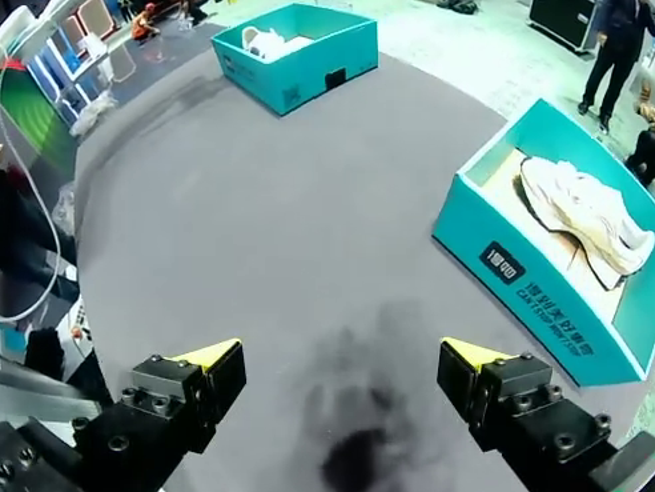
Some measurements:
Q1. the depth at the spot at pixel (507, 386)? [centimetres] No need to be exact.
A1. 6 cm

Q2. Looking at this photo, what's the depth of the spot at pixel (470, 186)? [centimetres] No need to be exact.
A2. 27 cm

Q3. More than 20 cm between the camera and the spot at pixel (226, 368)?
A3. nope

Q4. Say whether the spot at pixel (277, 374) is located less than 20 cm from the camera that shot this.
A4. nope

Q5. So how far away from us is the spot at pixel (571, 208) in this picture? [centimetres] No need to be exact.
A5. 30 cm

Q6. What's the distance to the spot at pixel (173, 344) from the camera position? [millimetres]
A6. 380 mm

